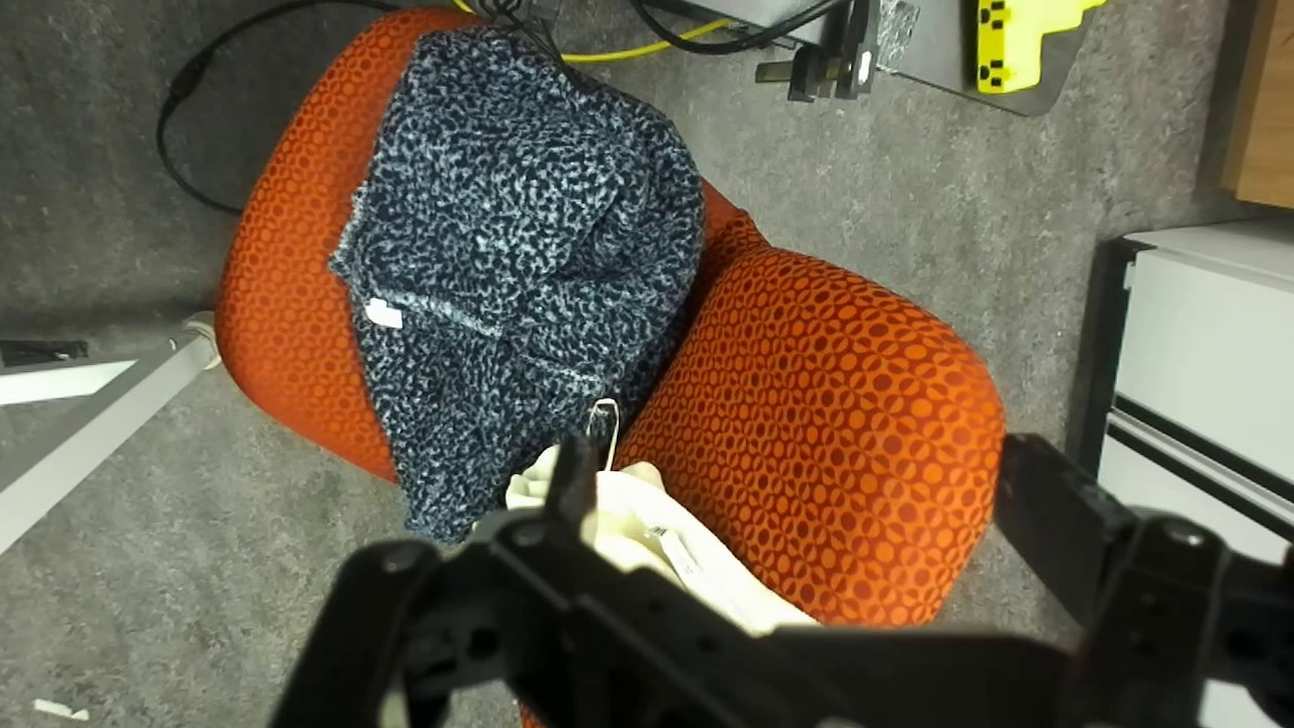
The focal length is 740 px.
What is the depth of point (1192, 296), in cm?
126.8
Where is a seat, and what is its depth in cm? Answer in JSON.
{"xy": [820, 428], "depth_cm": 52.6}
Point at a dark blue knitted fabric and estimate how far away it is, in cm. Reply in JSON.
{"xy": [523, 234], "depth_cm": 68.3}
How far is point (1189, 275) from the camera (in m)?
1.271
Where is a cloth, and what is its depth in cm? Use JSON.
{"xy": [649, 537], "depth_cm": 60.0}
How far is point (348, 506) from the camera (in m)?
1.470
